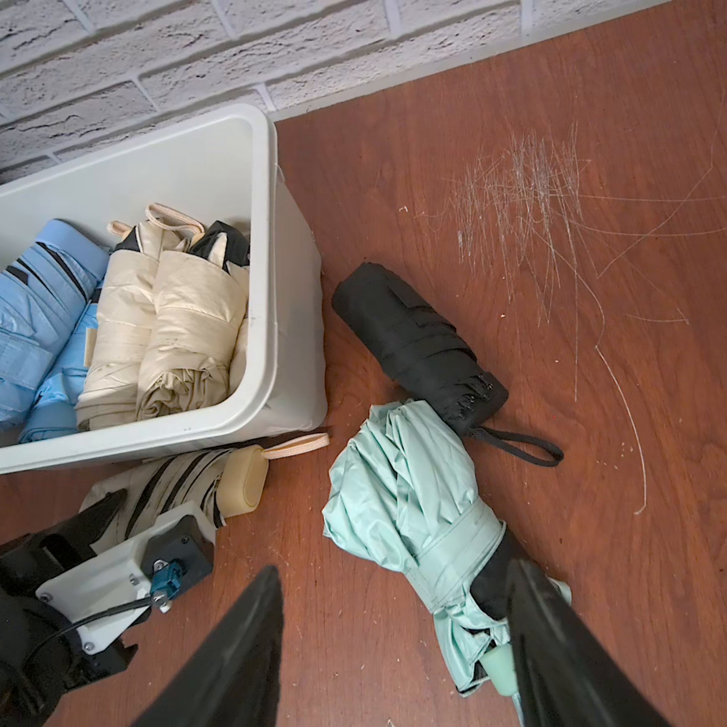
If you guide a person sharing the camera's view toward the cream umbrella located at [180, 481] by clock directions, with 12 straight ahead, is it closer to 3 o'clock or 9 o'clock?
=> 9 o'clock
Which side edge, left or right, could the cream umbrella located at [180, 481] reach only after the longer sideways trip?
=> right
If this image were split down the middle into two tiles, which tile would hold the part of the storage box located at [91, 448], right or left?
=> left
